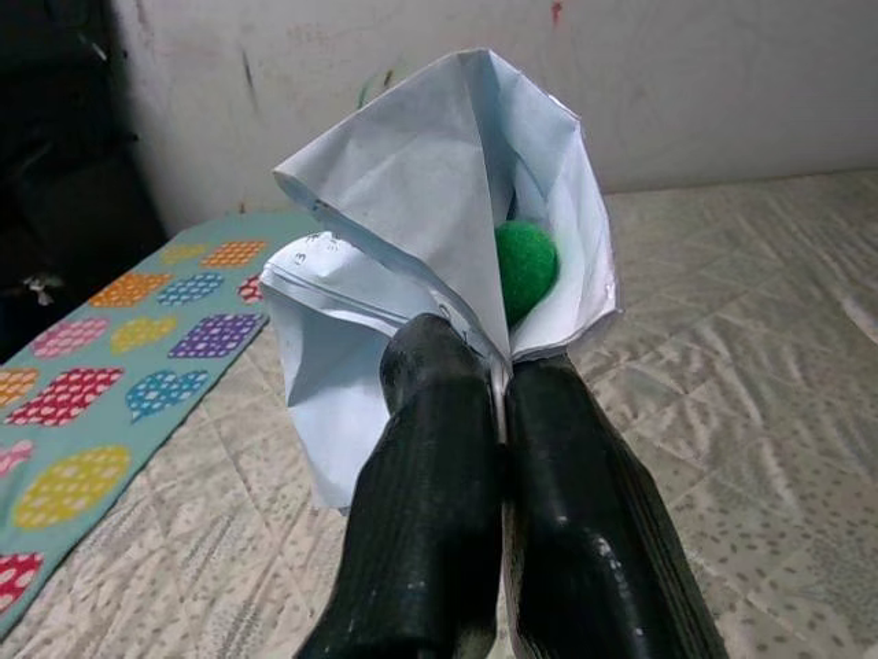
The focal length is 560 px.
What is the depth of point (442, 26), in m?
1.181
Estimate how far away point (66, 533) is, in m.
0.629
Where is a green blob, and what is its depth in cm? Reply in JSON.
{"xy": [526, 247], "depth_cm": 10.5}
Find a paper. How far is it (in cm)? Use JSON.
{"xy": [413, 181], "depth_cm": 9.5}
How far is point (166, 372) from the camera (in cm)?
88.9
